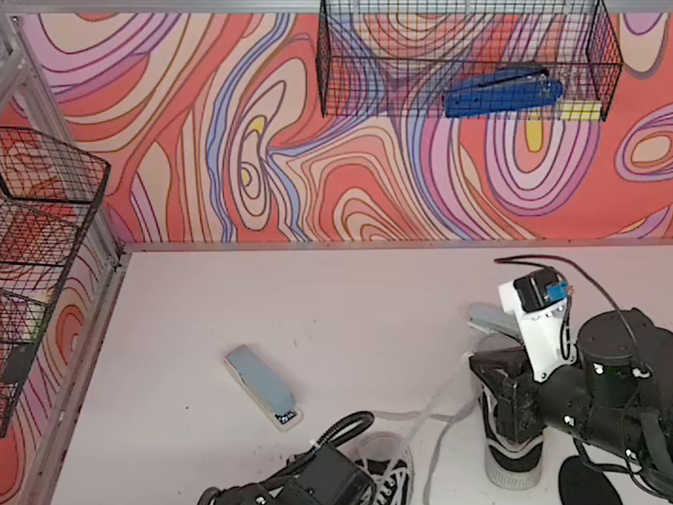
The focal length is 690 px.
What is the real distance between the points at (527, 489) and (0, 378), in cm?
64.2
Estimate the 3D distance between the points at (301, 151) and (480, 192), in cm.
31.0
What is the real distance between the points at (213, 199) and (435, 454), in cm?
58.7
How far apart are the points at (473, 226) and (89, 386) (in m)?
0.683
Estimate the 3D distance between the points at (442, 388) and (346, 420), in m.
0.107
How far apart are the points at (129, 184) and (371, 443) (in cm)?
61.8
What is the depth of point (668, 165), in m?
1.152
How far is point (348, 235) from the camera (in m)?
1.256
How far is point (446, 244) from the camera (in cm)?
126.0
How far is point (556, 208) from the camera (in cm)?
121.6
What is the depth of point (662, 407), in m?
0.503
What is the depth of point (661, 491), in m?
0.501
